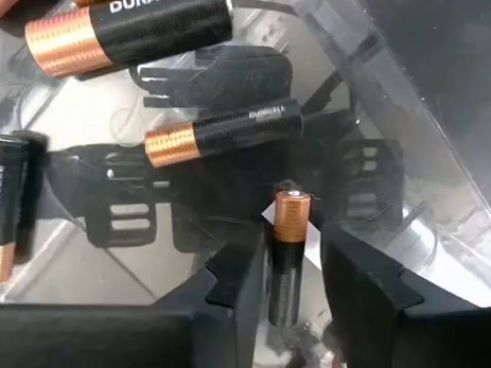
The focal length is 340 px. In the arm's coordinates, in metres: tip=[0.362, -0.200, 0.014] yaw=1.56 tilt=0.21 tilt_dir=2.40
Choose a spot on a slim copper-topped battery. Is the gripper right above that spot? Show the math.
Slim copper-topped battery: at (287, 252)
Where the gripper would land: (290, 239)
Gap right in the image ≈ -0.003 m
Gap up in the image ≈ 0.000 m
Image right, in the arm's axes = (cos(yaw), sin(yaw)) = (cos(1.56), sin(1.56)) = (0.011, 1.000)
Image up, in the arm's axes = (-sin(yaw), cos(yaw)) = (-1.000, 0.011)
Move = gap right · image right + gap up · image up = -0.003 · (0.011, 1.000) + 0.000 · (-1.000, 0.011) = (0.000, -0.003) m
Target = tip + move = (0.362, -0.200) + (0.000, -0.003) = (0.362, -0.203) m
Distance to move = √(0.000² + (-0.003)²) = 0.003 m
Lined up (within 0.02 m)? 0.003 < 0.02, so yes
